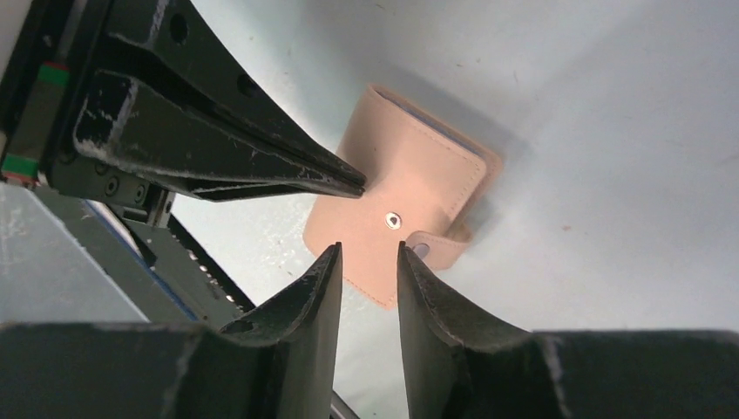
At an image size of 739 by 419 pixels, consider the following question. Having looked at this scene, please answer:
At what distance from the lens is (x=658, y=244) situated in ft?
0.564

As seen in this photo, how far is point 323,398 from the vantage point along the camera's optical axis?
0.298ft

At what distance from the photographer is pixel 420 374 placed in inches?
3.13

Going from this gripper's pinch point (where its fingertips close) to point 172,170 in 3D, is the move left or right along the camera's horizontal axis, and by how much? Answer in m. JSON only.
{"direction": "left", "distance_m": 0.058}

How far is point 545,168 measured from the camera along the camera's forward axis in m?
0.180

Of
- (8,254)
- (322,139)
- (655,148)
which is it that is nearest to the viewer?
(655,148)

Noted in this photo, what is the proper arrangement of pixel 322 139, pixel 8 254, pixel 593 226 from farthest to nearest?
pixel 8 254, pixel 322 139, pixel 593 226

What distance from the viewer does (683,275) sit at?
6.79 inches

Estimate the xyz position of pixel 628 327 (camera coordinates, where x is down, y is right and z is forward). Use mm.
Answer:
(61, 132, 191)

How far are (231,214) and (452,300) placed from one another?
0.224 meters

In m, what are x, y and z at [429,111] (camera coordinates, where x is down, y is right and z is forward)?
(-0.050, 0.029, 0.192)

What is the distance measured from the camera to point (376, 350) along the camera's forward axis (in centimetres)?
26.9

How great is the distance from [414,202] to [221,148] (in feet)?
0.309

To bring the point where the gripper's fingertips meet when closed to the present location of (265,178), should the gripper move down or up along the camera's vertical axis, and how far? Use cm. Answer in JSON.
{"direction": "up", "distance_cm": 2.9}

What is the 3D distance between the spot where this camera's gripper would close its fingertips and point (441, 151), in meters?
0.059

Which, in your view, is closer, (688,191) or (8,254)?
(688,191)

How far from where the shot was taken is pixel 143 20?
0.312ft

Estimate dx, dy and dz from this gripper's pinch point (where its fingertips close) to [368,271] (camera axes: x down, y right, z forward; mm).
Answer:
(18, -1, 63)

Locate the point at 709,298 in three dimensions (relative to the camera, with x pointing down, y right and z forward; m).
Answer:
(0.041, 0.156, 0.172)

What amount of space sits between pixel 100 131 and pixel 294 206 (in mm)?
162

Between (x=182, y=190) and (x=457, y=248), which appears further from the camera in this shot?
(x=457, y=248)

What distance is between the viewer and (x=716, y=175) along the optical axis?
0.154 metres

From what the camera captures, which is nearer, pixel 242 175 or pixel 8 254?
pixel 242 175

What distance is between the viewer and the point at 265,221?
0.871ft

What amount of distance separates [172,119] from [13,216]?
44.9cm
